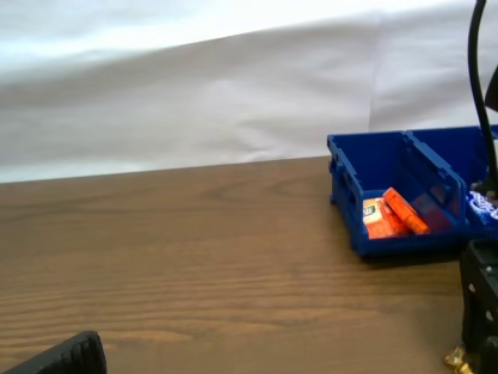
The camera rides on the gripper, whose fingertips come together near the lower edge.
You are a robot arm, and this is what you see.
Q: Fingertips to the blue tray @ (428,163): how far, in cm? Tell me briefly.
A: Close to 36.1cm.
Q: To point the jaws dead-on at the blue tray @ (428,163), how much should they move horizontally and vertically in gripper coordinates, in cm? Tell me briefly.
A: Shift 13.2cm to the right and 5.9cm down.
